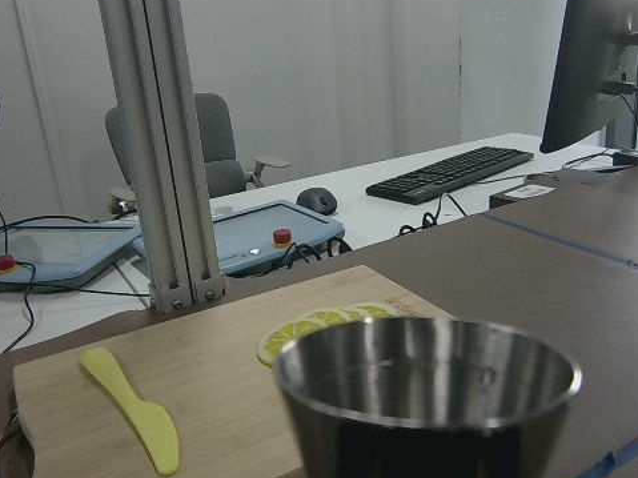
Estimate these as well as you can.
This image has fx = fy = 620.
A string stretched from the point at (313, 115) to the point at (20, 151) would measure 1.2 m.
As for the point at (524, 159) and the point at (159, 476), the farther away is the point at (524, 159).
From the viewpoint of this photo, the point at (200, 401) is 0.4 m away.
The depth offset of the point at (313, 115) relative to the point at (20, 151) is 0.6 m.
